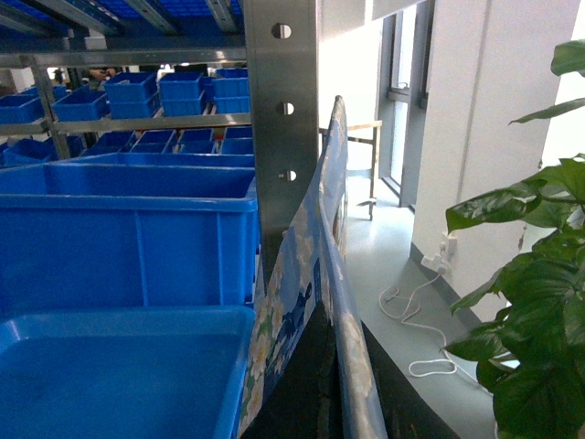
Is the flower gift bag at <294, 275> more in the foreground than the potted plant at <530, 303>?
yep
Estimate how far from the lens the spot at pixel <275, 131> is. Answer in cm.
26.4
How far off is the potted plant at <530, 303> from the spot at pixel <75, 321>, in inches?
34.9
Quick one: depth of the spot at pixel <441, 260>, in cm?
179.9
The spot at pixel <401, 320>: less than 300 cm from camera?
yep
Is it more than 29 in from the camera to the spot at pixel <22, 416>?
nope
